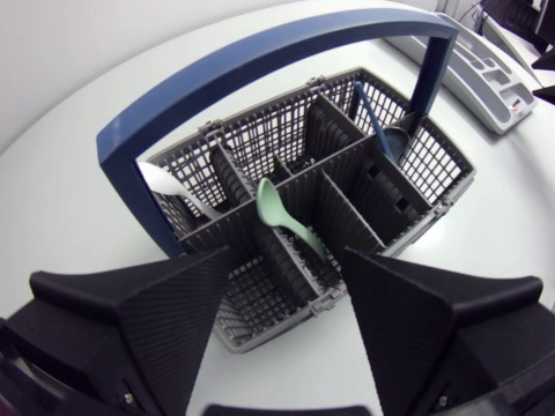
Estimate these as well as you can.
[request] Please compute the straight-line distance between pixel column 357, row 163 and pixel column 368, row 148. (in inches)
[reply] 0.6 in.
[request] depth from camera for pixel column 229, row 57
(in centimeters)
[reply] 7.4 cm.
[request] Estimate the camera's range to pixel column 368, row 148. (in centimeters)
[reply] 19.2 cm.
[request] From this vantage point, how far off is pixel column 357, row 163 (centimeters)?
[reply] 20.1 cm.
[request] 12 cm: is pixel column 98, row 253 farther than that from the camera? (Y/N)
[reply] Y.
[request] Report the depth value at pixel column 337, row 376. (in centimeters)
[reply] 20.8 cm.
